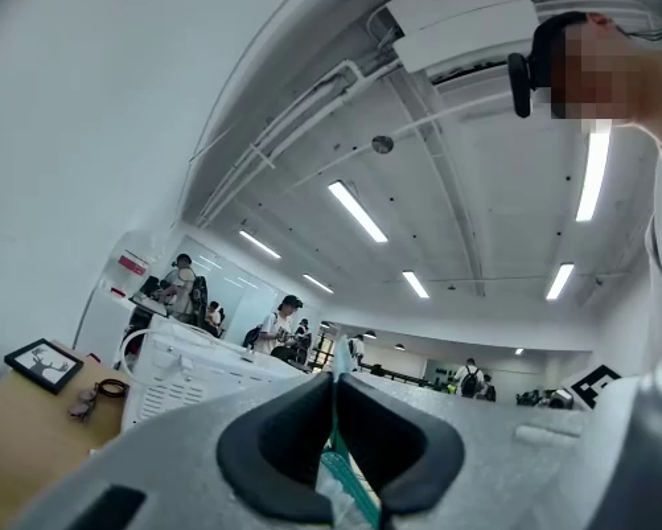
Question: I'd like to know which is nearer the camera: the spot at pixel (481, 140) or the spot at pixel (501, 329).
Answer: the spot at pixel (481, 140)

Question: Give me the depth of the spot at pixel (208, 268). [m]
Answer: approx. 4.71 m

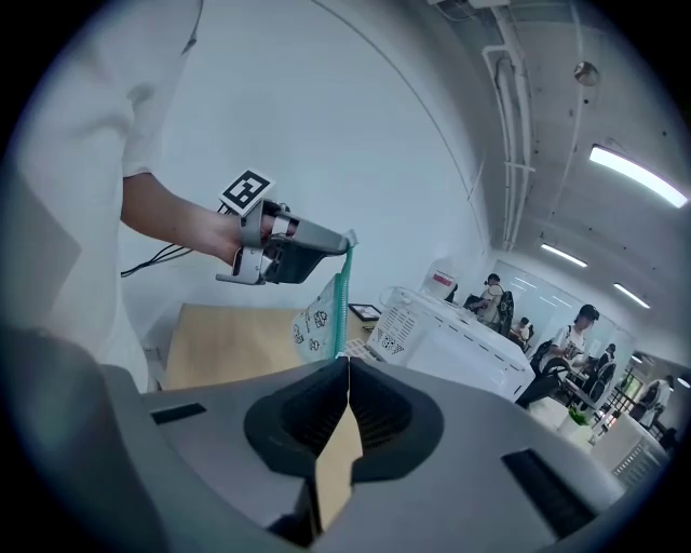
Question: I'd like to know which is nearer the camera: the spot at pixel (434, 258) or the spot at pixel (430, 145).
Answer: the spot at pixel (430, 145)

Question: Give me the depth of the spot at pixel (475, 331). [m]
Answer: approx. 0.38 m

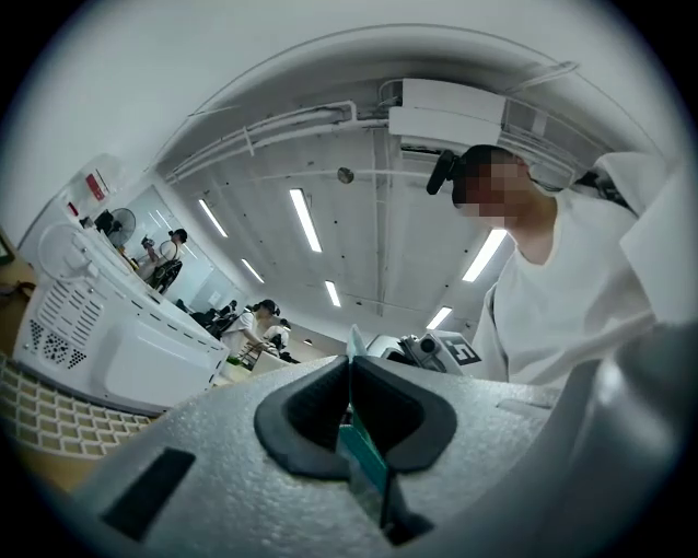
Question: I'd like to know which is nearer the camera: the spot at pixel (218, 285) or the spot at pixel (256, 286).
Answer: the spot at pixel (218, 285)

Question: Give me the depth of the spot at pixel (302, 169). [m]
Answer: approx. 2.61 m

